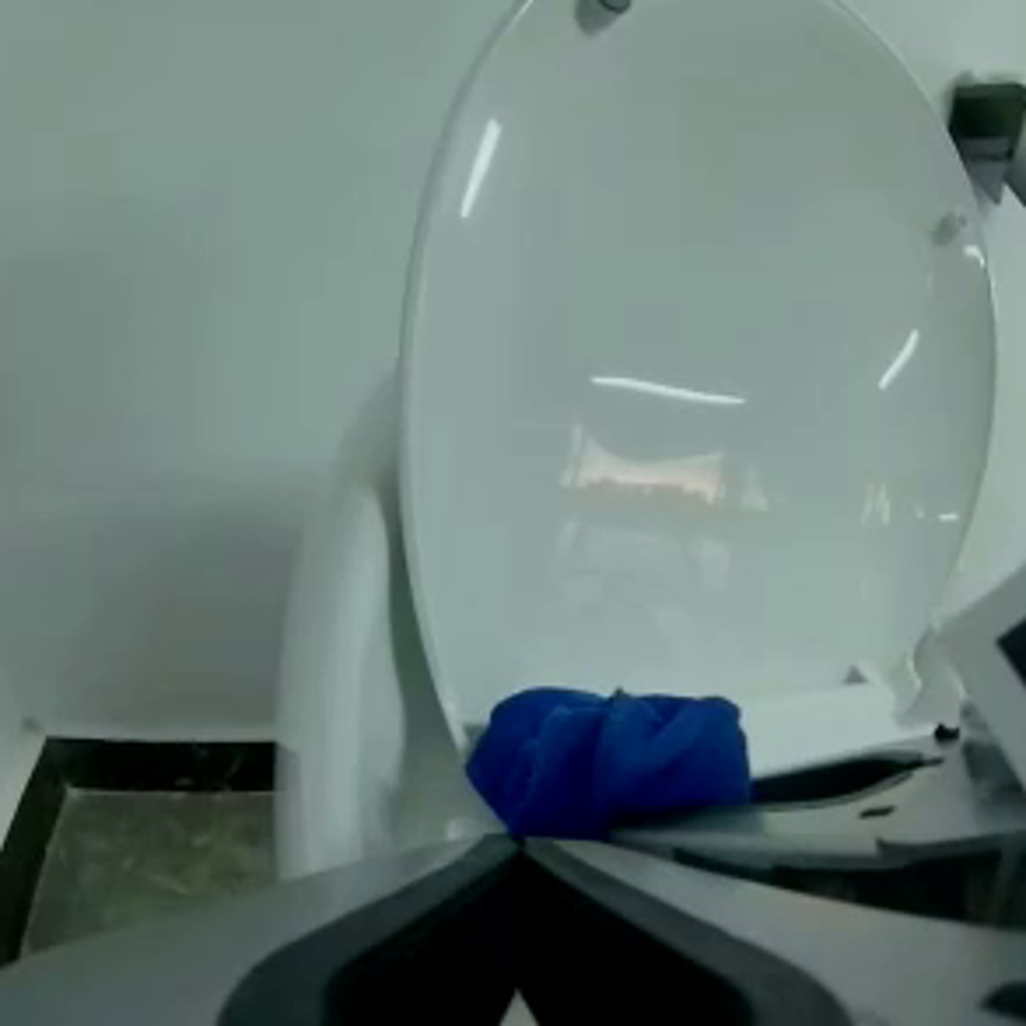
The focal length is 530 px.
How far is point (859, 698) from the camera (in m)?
0.29
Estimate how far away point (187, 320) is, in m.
0.38
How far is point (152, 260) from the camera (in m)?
0.35
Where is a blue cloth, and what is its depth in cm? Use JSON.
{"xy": [607, 751], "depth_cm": 14.5}
